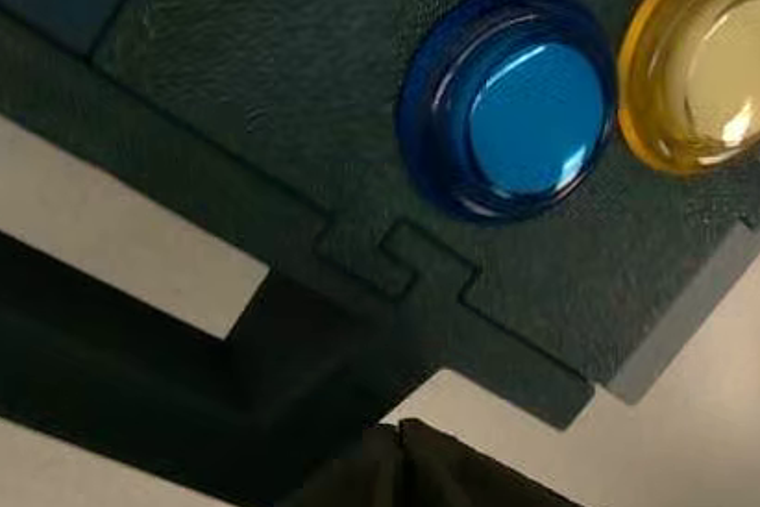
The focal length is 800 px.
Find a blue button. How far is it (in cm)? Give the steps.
Location: (507, 89)
Edges: (402, 104), (612, 104)
Span in pixels = 612 - 402 = 210 px
Actual span: about 3.0 cm
Depth = focal length * actual span / span in pixels = 800 * 3.0 / 210 = 11.4 cm
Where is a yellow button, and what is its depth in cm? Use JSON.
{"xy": [714, 52], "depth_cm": 11.4}
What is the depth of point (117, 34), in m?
0.096
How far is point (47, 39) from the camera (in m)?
0.094
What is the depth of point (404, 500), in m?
0.121
